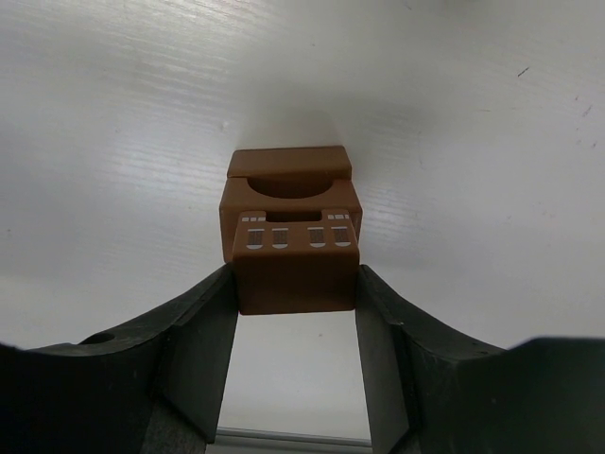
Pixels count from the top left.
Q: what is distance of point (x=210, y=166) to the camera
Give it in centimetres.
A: 20.2 centimetres
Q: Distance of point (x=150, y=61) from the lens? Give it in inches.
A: 6.8 inches
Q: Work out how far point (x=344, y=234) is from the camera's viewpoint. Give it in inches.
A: 5.3 inches
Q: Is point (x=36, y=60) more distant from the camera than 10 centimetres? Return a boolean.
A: True
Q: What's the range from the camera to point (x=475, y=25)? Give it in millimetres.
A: 172 millimetres
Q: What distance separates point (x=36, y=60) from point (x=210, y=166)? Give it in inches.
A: 3.6 inches
